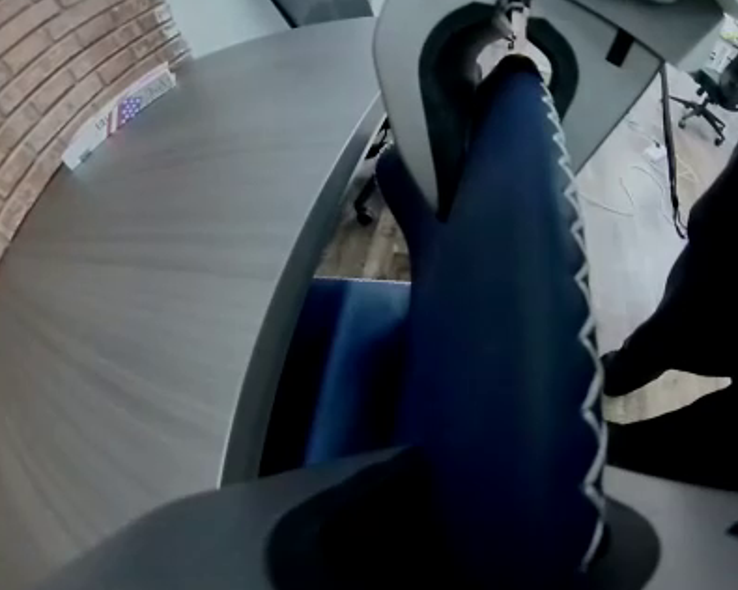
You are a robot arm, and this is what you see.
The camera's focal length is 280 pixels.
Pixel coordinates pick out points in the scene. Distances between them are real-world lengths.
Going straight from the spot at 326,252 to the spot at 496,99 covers 104.7 cm.
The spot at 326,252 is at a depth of 112.7 cm.
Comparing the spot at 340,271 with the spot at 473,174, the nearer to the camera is the spot at 473,174.
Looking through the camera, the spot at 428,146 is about 10.6 cm away.
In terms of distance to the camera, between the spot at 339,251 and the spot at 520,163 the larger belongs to the spot at 339,251.
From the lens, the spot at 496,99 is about 10.6 cm away.
